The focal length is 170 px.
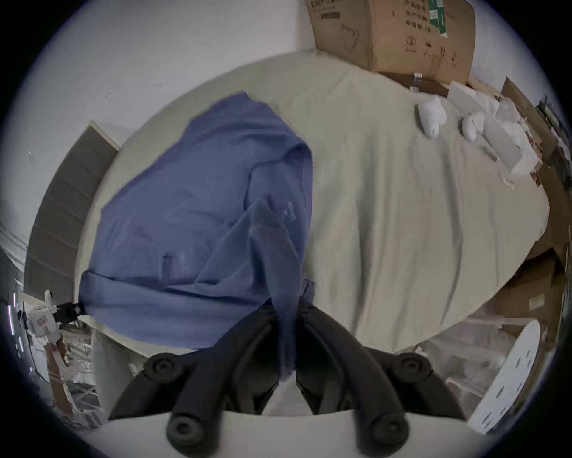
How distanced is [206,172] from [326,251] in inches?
8.41

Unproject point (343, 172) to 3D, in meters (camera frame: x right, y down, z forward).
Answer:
(0.070, -0.069, 0.191)

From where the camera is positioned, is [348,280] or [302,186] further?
[302,186]

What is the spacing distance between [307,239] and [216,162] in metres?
0.188

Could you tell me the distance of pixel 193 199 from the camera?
0.235 metres

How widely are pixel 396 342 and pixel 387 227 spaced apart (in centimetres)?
11.5

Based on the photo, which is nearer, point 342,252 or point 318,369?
point 318,369

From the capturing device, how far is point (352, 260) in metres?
0.151

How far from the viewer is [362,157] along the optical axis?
19.5cm

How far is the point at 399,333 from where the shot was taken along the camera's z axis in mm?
115

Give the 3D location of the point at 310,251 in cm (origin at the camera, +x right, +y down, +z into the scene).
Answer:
(2.4, 2.1, 16.4)

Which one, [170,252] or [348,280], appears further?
[170,252]

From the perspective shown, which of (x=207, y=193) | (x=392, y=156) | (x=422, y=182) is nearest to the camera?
(x=422, y=182)

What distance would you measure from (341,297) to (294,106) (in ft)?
1.096

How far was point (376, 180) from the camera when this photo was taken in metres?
0.178

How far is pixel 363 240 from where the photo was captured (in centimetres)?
15.6

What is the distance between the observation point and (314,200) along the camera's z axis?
185 millimetres

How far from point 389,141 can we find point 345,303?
22.9 cm

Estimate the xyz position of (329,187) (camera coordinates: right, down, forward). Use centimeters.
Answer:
(5.0, -4.8, 18.7)

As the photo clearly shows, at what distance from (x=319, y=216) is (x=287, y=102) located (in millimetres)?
275

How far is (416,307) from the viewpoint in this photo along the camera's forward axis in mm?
120

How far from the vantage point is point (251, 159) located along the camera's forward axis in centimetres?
22.4

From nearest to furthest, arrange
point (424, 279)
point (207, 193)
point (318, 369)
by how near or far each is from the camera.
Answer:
point (318, 369) → point (424, 279) → point (207, 193)
